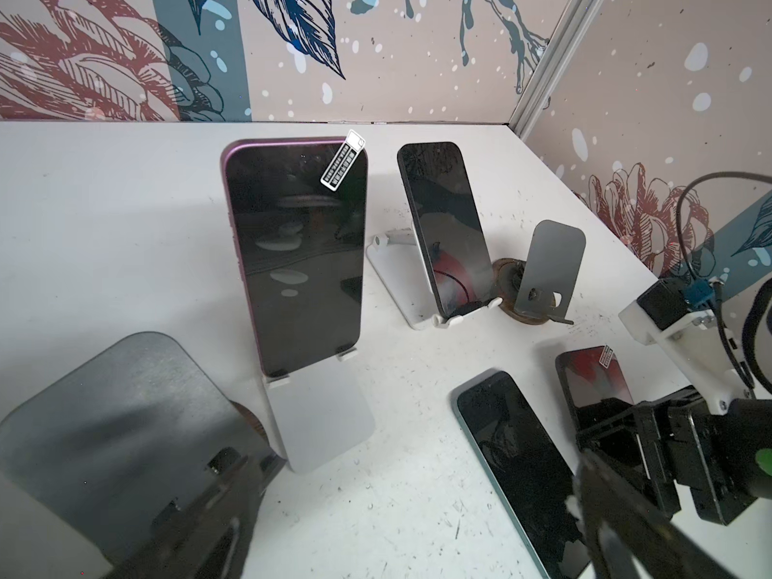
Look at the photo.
**Looking from the camera, on which side of the purple phone located at (300, 260) would you find the black phone located at (445, 226), left or right?**
right

**For the quickest grab of the bare grey stand located at (118, 416), should the gripper parked at the right or left edge of the picture be used?**
left

**If a laser dot intended for the purple phone located at (300, 260) fell on the black phone located at (445, 226), would the dot be off to the right or left of where it should be?**
right

**To push the bare grey stand located at (118, 416) off the nearer of the photo's left and right edges, which side of it do I poke, right or left?**
right

**If a portrait-mode effect kept the foreground crisp and blurred the background, which of the black phone located at (445, 226) or the purple phone located at (300, 260) would end up sharper?**
the purple phone

